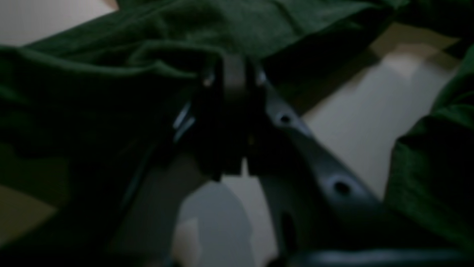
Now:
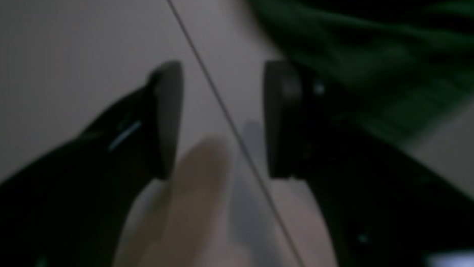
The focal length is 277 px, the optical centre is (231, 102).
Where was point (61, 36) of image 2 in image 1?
out of view
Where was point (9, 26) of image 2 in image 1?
out of view
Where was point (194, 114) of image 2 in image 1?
out of view
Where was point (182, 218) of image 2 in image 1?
out of view
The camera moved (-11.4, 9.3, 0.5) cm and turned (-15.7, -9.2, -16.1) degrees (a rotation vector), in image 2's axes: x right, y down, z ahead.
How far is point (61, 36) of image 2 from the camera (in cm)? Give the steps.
In image 1: out of view, so can't triangulate
Depth ≈ 13.6 cm
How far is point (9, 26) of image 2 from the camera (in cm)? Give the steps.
In image 1: out of view, so can't triangulate
Depth ≈ 13.3 cm
